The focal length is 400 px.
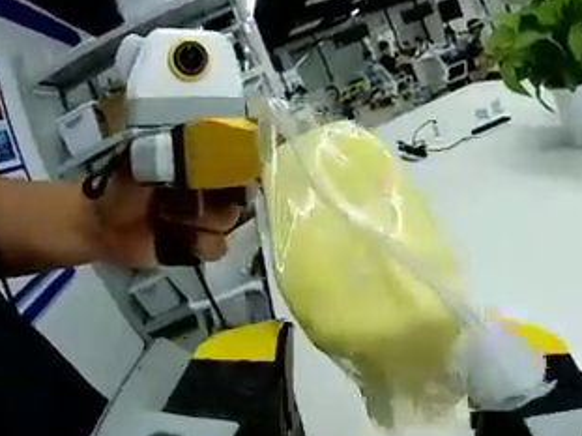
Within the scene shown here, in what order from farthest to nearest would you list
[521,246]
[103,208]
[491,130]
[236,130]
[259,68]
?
[259,68] > [491,130] > [521,246] > [103,208] > [236,130]

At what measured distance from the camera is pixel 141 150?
0.585 ft

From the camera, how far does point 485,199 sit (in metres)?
0.620

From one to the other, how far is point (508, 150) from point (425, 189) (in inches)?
8.06

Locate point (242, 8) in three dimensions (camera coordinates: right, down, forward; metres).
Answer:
(-0.322, -1.150, 1.991)

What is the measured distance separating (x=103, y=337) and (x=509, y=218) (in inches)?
88.60

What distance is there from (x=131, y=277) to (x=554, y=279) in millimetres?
2703

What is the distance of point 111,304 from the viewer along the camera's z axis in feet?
7.611

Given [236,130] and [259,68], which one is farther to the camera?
[259,68]

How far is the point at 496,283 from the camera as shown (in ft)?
1.377

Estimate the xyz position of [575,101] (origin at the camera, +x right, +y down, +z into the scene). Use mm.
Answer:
(477, -185, 519)

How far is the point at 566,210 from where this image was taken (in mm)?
455

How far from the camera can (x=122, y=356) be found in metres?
2.167

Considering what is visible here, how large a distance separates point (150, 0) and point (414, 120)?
1.780 m

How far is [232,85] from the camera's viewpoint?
0.770ft

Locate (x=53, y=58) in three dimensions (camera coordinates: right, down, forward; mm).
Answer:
(-1982, -1115, 2560)

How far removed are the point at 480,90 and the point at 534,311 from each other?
1.368 m

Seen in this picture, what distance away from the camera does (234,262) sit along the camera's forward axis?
1.338 meters

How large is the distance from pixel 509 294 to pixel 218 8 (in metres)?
2.491

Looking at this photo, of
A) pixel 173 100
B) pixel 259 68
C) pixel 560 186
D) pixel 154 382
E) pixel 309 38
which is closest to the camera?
pixel 173 100

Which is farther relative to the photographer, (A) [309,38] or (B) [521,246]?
(A) [309,38]

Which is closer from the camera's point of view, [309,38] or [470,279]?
[470,279]

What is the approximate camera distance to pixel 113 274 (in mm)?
2460
